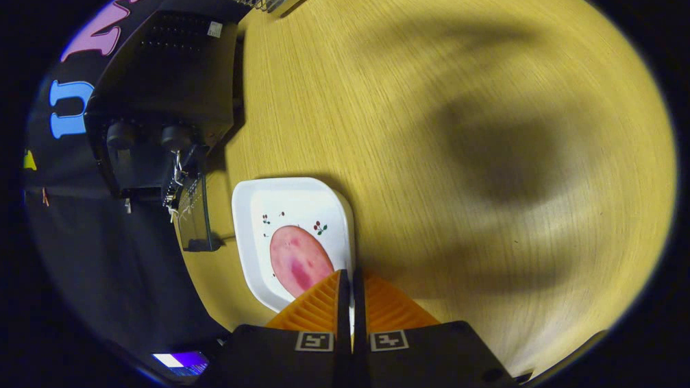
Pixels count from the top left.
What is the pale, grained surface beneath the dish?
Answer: A wooden table
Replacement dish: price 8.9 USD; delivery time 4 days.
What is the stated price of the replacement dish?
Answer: The stated price of the replacement dish is 8.9 USD.
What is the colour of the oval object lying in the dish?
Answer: The oval object is pink with darker reddish patches.
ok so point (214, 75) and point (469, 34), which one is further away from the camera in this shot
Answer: Point (214, 75)
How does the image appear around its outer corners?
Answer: The corners are dark, as the view is enclosed by a rounded black border.
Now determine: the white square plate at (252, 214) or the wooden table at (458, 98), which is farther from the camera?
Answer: The white square plate
